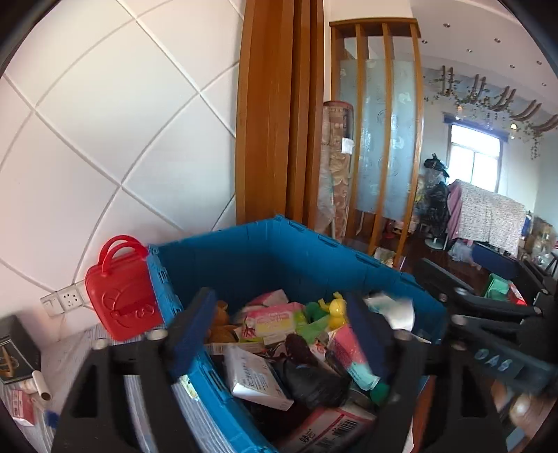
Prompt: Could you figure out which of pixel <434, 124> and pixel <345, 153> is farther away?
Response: Pixel <434, 124> sits farther back.

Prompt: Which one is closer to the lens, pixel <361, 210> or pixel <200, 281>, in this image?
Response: Pixel <200, 281> is closest.

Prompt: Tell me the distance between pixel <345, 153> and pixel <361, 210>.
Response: Estimated: 49.6 centimetres.

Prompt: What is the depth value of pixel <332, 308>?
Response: 31.9 centimetres or so.

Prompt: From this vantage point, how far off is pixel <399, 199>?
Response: Looks like 129.0 centimetres.

